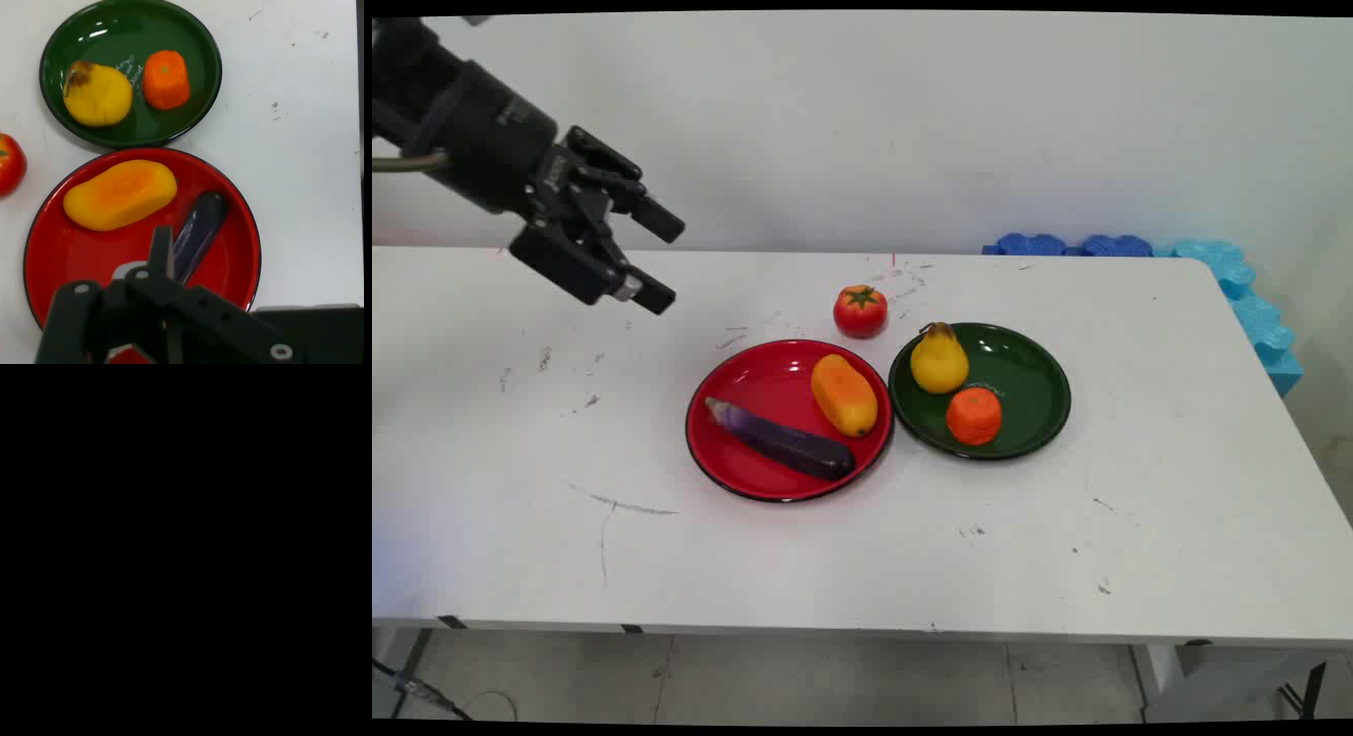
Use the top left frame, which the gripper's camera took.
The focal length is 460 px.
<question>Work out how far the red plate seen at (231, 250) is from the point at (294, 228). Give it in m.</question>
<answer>Approximately 0.078 m.</answer>
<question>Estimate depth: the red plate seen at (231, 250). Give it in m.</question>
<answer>Approximately 0.500 m.</answer>
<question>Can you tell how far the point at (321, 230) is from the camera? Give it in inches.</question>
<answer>Approximately 20.3 in.</answer>
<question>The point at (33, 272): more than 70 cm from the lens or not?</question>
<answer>No.</answer>
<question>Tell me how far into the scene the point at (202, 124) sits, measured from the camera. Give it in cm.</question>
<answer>Approximately 56.2 cm.</answer>
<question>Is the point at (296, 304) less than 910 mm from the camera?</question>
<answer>Yes.</answer>
